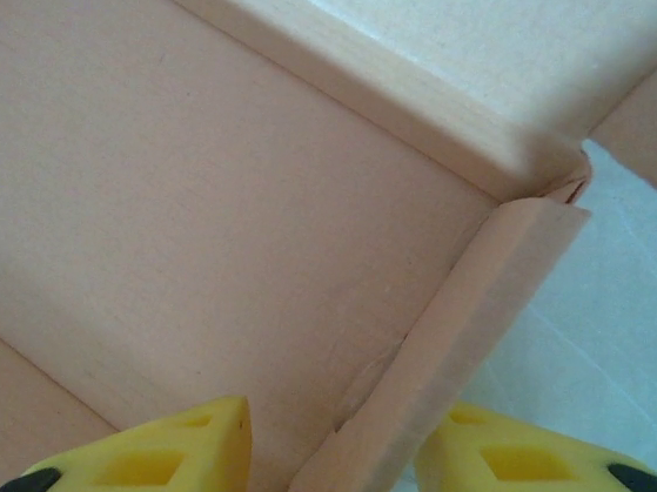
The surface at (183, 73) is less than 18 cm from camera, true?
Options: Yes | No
Yes
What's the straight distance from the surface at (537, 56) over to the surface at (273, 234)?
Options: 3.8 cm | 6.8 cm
6.8 cm
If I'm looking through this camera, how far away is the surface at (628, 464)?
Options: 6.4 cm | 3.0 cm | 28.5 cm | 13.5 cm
6.4 cm
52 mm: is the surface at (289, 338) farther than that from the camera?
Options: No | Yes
Yes
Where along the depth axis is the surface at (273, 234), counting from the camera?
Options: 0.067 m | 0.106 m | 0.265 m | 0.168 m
0.106 m
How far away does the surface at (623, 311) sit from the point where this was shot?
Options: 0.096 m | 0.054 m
0.096 m
